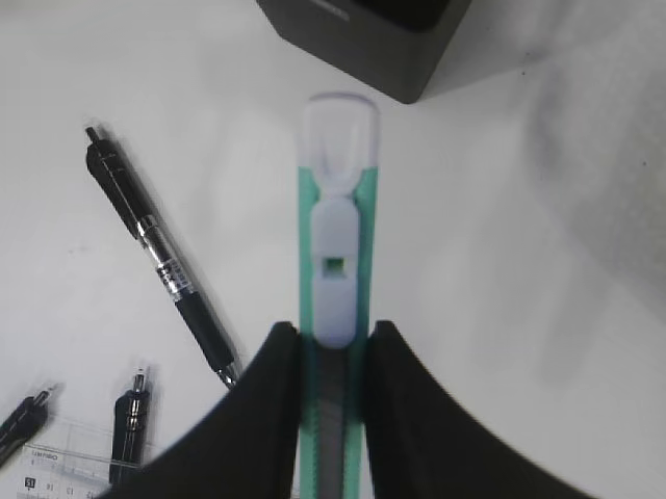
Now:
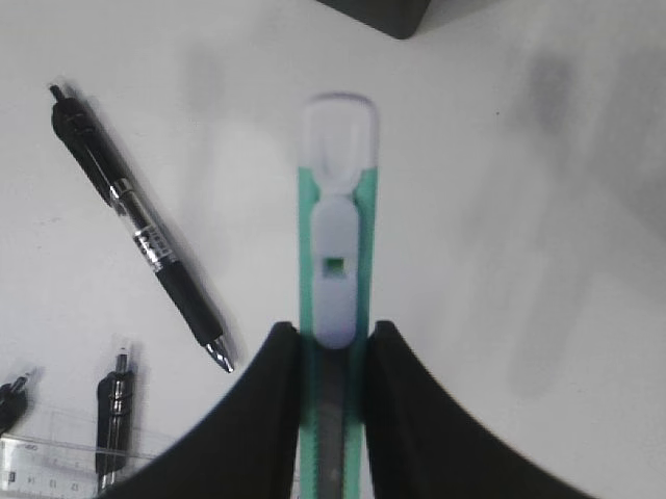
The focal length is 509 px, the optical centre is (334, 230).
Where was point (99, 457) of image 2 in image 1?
[113, 469]
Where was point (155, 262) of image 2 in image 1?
[175, 292]
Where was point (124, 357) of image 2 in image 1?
[141, 377]
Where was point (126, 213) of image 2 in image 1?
[150, 247]
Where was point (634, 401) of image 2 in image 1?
[605, 439]
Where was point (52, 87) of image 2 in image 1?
[88, 129]
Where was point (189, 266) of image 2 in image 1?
[206, 297]
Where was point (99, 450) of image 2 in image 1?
[114, 462]
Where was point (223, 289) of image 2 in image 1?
[235, 319]
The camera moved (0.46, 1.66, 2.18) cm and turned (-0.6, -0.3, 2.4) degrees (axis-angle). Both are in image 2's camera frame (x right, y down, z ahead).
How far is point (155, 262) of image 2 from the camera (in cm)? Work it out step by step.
In image 1: (175, 292)
Lens distortion: small
Corrected for the turn = (175, 292) rotated by (0.6, 0.3, -2.4) degrees = (181, 293)
Parallax in y = 293 - 262 = 31 px
Pixels from centre = 293 - 230 = 63 px
Depth = (focal length × move down - pixels from centre × move ahead) / parallax = (509 × 1.66 - 63 × 2.18) / 31 = (844.94 - 137.34) / 31 = 707.6 / 31 = 22.8 cm
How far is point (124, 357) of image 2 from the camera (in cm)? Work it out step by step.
In image 1: (141, 377)
Lens distortion: small
Corrected for the turn = (141, 377) rotated by (0.6, 0.3, -2.4) degrees = (151, 379)
Parallax in x = 151 - 124 = 27 px
Pixels from centre = 151 - 334 = -183 px
Depth = (focal length × move right - pixels from centre × move ahead) / parallax = (509 × 0.46 - (-183) × 2.18) / 27 = (234.14 - (-398.94)) / 27 = 633.08 / 27 = 23.4 cm
